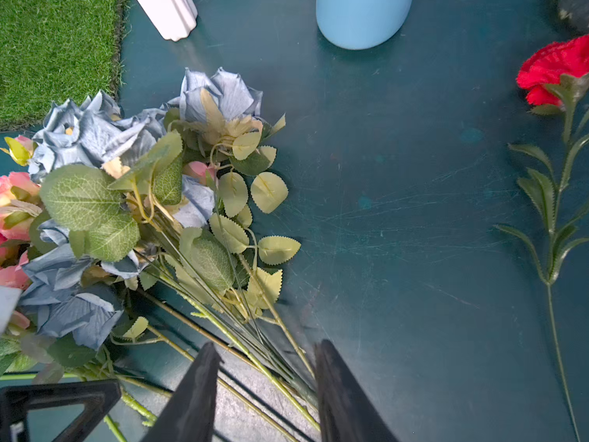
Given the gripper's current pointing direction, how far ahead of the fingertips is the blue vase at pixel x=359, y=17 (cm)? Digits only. 24.8
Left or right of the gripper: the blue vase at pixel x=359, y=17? right
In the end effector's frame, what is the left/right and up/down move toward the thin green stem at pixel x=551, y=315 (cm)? right by 24.0; down by 8.1
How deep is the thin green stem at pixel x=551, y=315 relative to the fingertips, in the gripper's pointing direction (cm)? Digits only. 9.8
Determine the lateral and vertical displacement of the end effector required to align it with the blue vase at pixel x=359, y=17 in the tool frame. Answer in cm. right by 9.4; up by 13.2
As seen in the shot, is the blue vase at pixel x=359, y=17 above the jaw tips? yes
